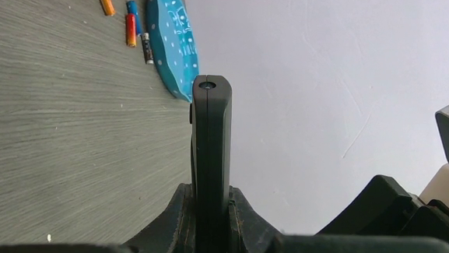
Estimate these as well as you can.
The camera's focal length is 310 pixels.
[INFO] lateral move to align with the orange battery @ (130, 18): Left by 105mm
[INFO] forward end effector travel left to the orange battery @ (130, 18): 296mm
